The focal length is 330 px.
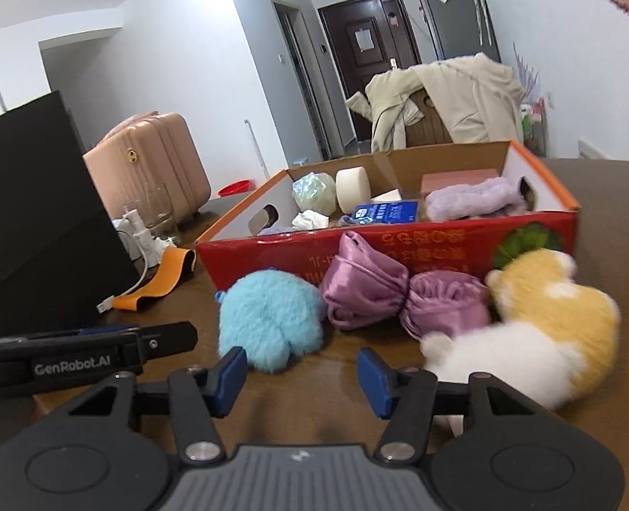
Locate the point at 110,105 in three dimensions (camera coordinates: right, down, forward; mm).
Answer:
(-2305, -1776, 2995)

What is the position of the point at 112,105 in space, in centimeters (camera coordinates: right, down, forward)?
(-227.0, -176.4, 298.6)

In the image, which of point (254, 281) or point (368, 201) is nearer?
point (254, 281)

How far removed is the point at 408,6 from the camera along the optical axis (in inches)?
130.54

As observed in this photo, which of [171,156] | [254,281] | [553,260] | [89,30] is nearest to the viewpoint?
[553,260]

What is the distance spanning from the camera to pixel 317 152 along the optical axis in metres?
3.442

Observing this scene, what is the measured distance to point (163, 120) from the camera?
22.28 inches

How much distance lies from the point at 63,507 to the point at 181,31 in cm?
335.7

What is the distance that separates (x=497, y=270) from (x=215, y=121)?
10.010 ft

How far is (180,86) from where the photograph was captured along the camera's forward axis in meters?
2.674

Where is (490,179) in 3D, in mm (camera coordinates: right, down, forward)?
(185, -82, 308)

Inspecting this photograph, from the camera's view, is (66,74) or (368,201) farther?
(66,74)

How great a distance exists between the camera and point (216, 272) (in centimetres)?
30.9

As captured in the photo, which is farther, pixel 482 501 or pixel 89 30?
pixel 89 30

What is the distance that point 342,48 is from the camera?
3.978m

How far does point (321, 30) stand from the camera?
151.55 inches

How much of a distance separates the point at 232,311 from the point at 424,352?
0.148 meters

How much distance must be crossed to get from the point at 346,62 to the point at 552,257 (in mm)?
4770

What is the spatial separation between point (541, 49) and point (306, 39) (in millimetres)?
3082

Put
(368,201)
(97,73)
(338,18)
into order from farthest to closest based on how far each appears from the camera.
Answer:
1. (338,18)
2. (97,73)
3. (368,201)

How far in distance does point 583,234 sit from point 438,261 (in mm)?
194

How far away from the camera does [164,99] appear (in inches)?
109.96

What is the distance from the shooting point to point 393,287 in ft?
0.670
